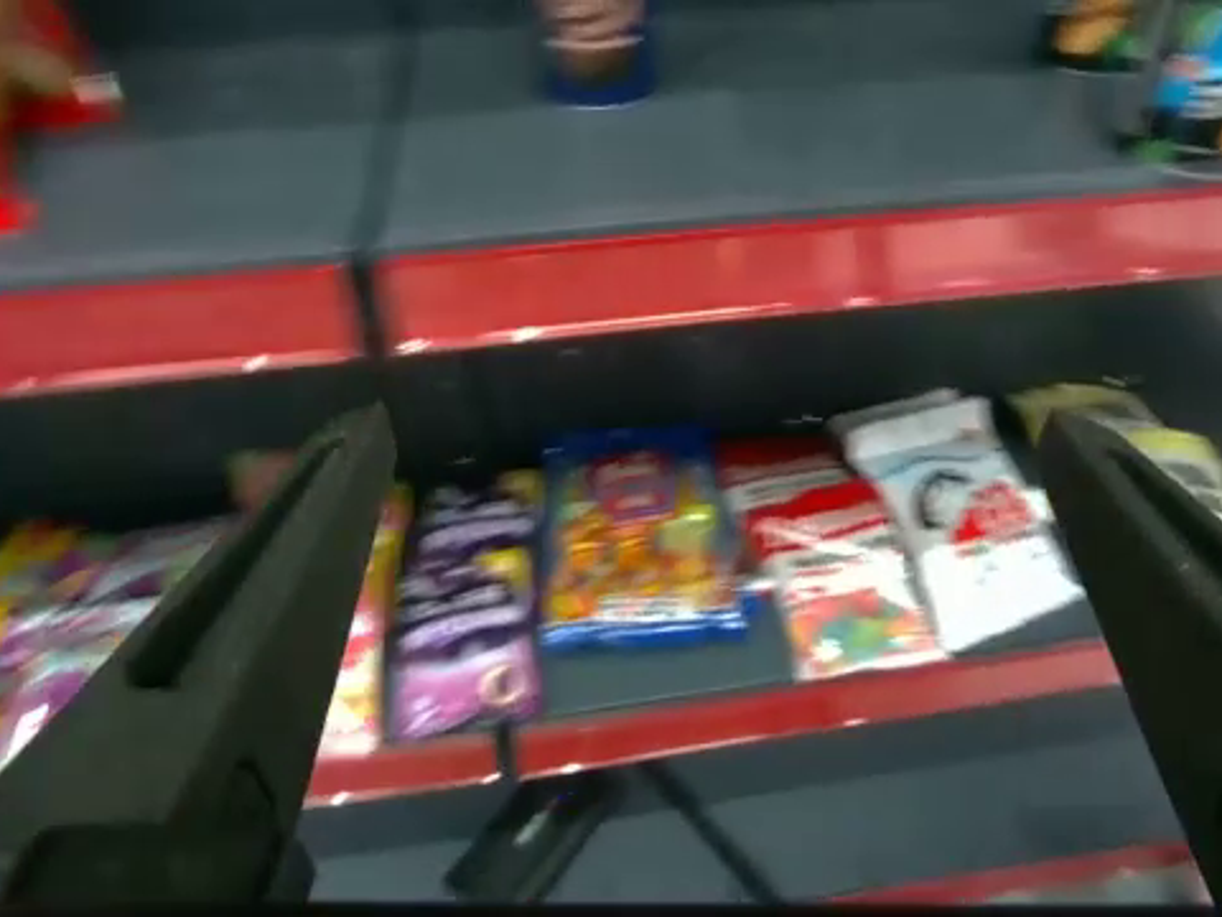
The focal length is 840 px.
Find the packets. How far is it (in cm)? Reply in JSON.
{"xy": [637, 551], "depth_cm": 70.2}
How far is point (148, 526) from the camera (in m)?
0.770
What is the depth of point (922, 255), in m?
0.375
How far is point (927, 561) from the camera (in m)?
0.703
